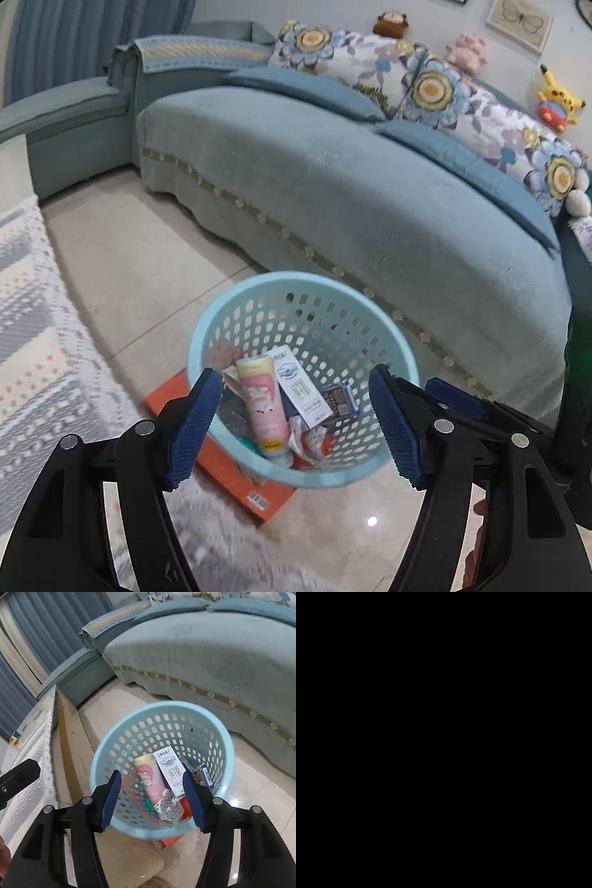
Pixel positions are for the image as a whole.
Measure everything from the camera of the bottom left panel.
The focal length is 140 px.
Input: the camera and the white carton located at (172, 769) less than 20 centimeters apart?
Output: no
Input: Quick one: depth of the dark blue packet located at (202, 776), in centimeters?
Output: Approximately 29.2 centimeters.
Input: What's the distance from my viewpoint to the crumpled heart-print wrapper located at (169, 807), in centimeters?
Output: I'd estimate 29.0 centimeters.
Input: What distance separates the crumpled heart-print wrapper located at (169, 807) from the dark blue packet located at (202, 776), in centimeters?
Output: approx 10.2 centimeters
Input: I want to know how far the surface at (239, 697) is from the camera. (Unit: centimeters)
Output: I'd estimate 35.9 centimeters.
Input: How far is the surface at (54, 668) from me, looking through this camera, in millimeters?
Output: Around 1630 millimeters.
